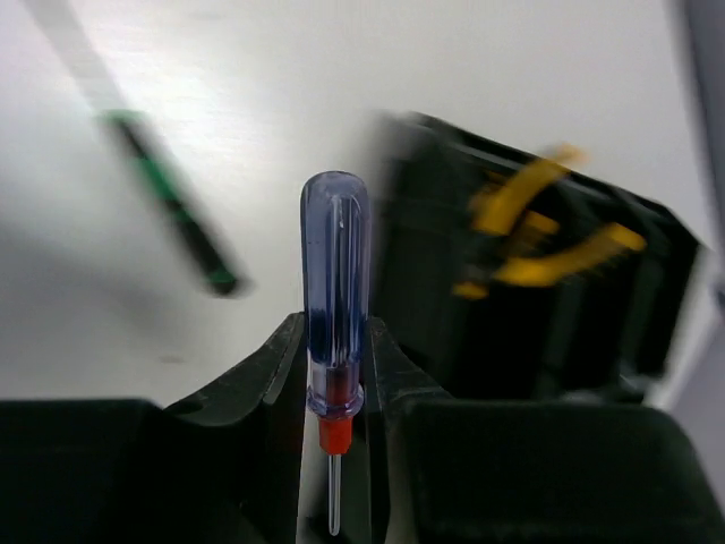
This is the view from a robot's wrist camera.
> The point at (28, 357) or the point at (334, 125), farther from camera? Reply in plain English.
The point at (334, 125) is the more distant one.
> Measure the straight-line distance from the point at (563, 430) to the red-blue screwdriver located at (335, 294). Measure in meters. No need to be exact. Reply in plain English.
Somewhere around 0.10 m.
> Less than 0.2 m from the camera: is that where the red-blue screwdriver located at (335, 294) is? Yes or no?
yes
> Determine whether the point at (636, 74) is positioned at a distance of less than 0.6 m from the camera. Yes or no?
yes
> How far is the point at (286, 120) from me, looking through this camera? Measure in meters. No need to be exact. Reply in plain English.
It's roughly 0.24 m from the lens.
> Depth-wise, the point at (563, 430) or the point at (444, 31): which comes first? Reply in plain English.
the point at (563, 430)
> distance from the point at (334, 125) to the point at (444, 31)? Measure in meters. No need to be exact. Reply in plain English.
That's roughly 0.11 m.
